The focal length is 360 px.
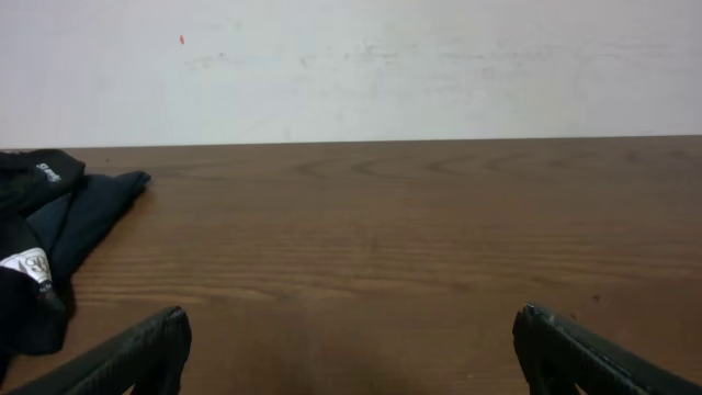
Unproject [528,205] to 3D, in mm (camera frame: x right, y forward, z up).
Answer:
(223, 455, -11)

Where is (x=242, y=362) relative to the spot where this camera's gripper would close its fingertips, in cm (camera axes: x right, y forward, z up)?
(-8.3, 17.2, -9.1)

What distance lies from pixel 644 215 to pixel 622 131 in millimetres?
287

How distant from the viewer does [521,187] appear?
49.6cm

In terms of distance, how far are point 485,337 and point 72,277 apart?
1.263ft

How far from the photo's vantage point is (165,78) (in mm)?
556

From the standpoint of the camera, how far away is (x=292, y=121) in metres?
0.603

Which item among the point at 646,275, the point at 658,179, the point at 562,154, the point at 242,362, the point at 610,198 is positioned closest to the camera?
the point at 242,362

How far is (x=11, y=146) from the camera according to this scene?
0.599m

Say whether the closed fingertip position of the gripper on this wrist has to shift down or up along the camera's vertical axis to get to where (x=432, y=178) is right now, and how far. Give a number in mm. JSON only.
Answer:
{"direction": "up", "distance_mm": 61}

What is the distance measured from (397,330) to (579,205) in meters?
0.318

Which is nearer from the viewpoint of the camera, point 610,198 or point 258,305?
point 258,305

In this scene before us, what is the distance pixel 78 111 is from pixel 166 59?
0.179 m

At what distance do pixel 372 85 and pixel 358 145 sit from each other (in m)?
0.102

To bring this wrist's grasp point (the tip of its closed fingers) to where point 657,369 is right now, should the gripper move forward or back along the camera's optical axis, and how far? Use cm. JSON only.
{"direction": "back", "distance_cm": 3.5}

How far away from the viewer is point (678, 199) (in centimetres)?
47.0

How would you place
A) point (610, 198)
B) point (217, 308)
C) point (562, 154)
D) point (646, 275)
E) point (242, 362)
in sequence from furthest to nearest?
1. point (562, 154)
2. point (610, 198)
3. point (646, 275)
4. point (217, 308)
5. point (242, 362)

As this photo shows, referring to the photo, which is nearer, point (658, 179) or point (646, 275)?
point (646, 275)

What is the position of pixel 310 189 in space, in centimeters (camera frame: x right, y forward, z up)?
(-5.9, 48.7, 1.1)

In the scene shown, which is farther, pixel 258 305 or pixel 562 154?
pixel 562 154

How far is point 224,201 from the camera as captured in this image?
1.506 feet

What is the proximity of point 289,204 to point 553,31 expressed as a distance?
487 mm

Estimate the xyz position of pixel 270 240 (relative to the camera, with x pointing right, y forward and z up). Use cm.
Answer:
(-9.2, 39.1, -4.7)

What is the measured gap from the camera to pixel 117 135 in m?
0.598

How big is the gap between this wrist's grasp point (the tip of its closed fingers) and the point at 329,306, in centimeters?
22.9

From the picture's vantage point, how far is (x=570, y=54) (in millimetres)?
571

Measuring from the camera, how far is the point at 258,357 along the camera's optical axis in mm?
271
